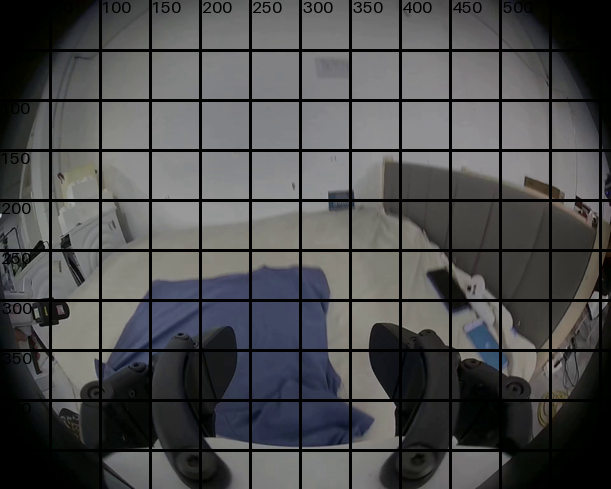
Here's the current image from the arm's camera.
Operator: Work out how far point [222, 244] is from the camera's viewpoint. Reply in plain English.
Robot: The distance between the lens and point [222, 244] is 81.5 cm.
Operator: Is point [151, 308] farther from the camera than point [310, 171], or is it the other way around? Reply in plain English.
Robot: Comparing point [310, 171] and point [151, 308], the more distant object is point [310, 171].
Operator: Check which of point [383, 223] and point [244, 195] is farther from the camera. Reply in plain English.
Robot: From the camera's viewpoint, the farther of point [383, 223] and point [244, 195] is point [244, 195].
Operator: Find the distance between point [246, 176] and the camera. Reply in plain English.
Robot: The estimated depth of point [246, 176] from the camera is 108.7 cm.
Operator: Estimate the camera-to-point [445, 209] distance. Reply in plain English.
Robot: Point [445, 209] has a depth from the camera of 51.4 cm.
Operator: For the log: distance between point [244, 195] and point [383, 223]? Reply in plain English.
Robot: The 3D distance between point [244, 195] and point [383, 223] comes to 88.1 cm.
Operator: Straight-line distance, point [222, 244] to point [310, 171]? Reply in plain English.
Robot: From point [222, 244] to point [310, 171] it is 69.7 cm.
